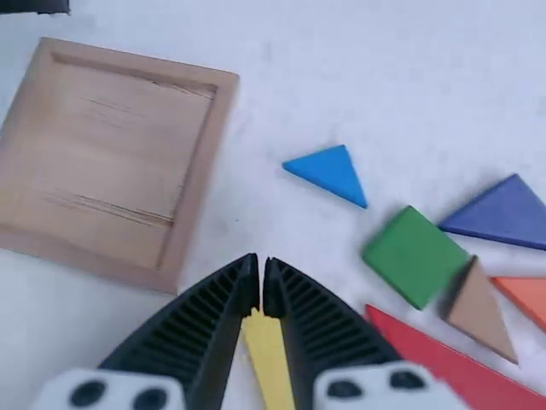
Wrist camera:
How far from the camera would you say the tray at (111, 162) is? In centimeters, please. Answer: 20.8 cm
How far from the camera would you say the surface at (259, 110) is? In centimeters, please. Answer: 21.2 cm
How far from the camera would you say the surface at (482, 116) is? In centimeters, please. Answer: 20.4 cm
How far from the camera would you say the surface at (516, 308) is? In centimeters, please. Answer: 18.0 cm
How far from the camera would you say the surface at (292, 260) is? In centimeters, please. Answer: 19.2 cm
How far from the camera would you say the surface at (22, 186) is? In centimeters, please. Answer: 21.0 cm
